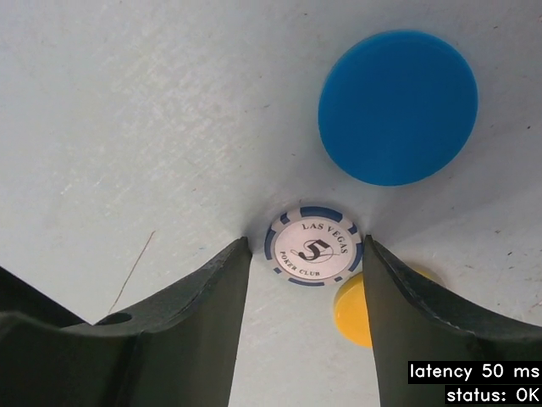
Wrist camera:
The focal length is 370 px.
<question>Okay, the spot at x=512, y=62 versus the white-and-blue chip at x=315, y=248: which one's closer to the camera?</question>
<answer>the spot at x=512, y=62</answer>
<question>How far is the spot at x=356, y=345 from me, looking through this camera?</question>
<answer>18.3 cm</answer>
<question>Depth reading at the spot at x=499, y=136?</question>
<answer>11.6 cm</answer>
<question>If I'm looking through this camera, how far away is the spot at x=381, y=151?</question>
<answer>11.9 cm</answer>
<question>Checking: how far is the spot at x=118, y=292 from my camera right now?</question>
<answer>17.9 cm</answer>
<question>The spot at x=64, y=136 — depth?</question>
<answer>13.6 cm</answer>
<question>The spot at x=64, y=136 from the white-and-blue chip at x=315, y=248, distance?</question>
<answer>10.0 cm</answer>
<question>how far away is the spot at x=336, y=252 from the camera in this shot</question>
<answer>14.7 cm</answer>
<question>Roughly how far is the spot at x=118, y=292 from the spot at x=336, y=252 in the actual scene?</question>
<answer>10.5 cm</answer>
